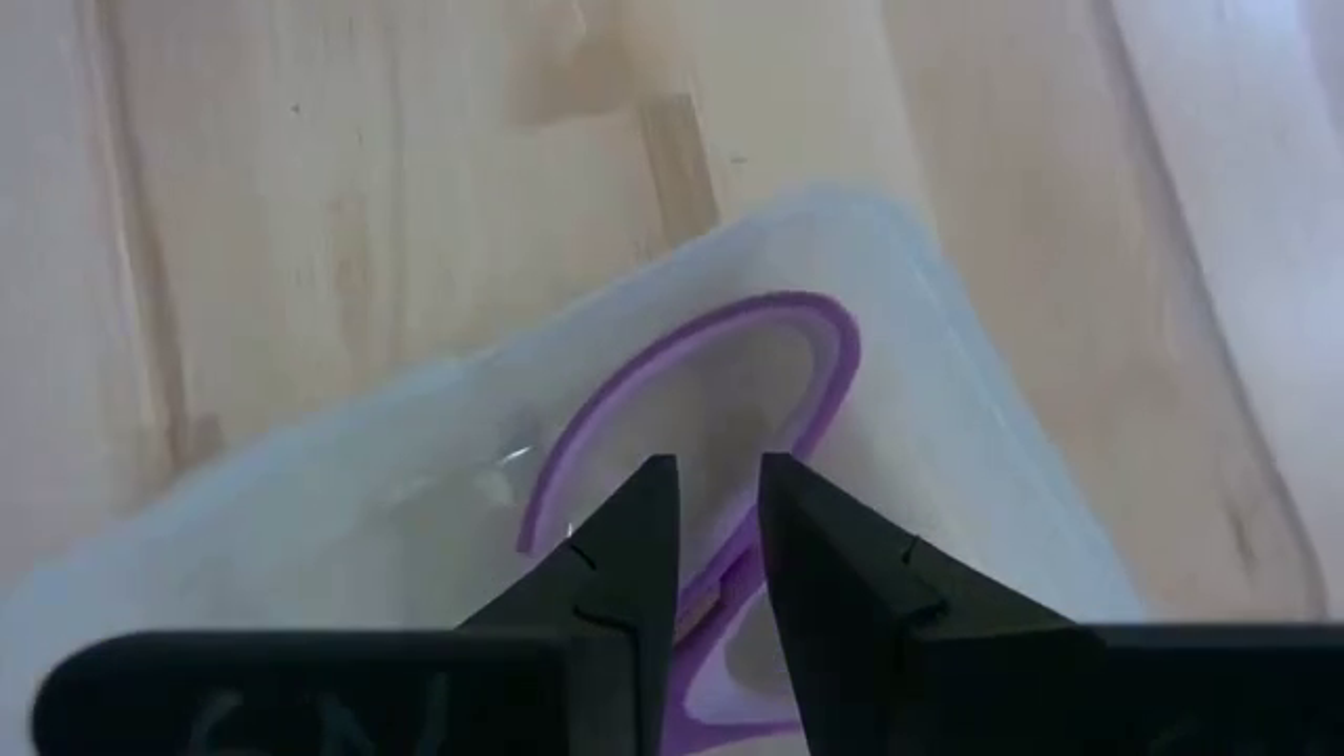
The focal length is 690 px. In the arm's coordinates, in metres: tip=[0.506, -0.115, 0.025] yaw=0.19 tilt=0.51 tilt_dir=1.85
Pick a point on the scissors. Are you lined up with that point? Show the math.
Scissors: at (704, 400)
Where the gripper would land: (725, 490)
Gap right in the picture ≈ -0.004 m
Gap up in the picture ≈ 0.018 m
Picture right, in the arm's axes = (cos(yaw), sin(yaw)) = (cos(0.19), sin(0.19)) = (0.982, 0.189)
Picture up, in the arm's axes = (-sin(yaw), cos(yaw)) = (-0.189, 0.982)
Move = gap right · picture right + gap up · picture up = -0.004 · (0.982, 0.189) + 0.018 · (-0.189, 0.982) = (-0.007, 0.017) m
Goal = tip + move = (0.506, -0.115) + (-0.007, 0.017) = (0.499, -0.098) m
Length of the move = √((-0.007)² + 0.017²) = 0.018 m
Lined up (within 0.02 m)? 0.018 < 0.02, so yes
